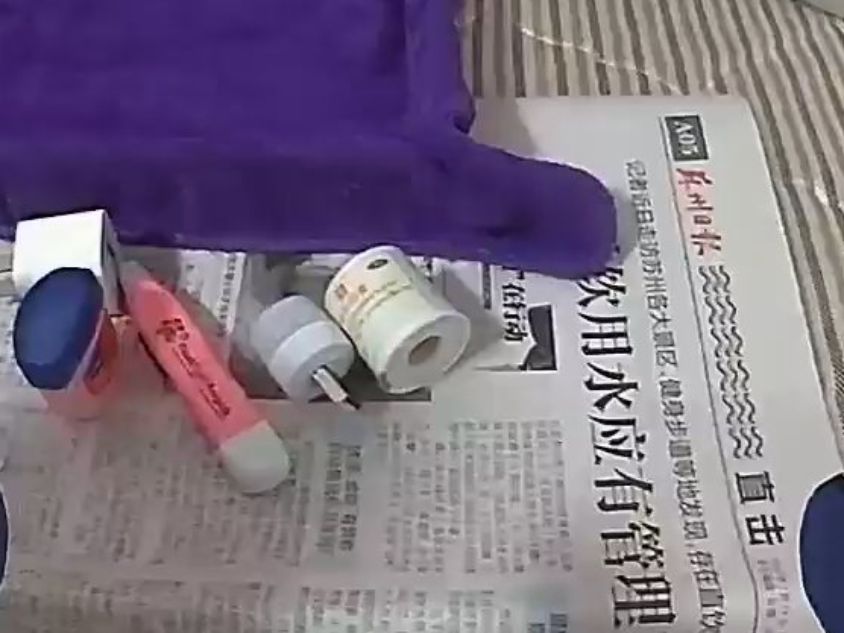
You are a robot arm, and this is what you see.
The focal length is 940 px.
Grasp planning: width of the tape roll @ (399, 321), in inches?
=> 1.1
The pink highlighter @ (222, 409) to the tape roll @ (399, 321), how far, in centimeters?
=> 5.4
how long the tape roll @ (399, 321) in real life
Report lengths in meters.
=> 0.041
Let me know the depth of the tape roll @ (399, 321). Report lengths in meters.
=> 0.247
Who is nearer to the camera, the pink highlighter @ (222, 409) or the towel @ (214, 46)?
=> pink highlighter
